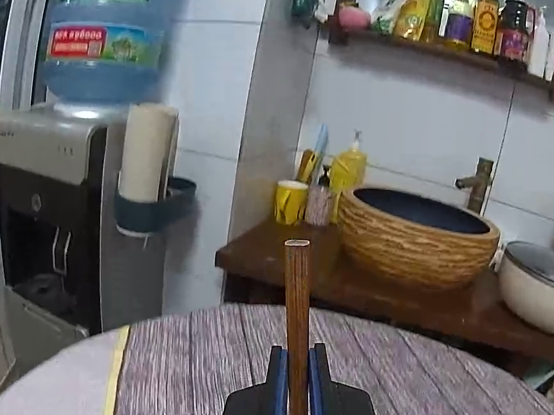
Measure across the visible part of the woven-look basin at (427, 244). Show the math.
Actual size ≈ 32.8 cm
Edges: (339, 218), (489, 262)
Size in pixels = √((489 − 339)² + (262 − 218)²) = 156 px
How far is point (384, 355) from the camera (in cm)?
55.0
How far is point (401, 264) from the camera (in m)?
0.747
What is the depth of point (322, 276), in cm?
76.9
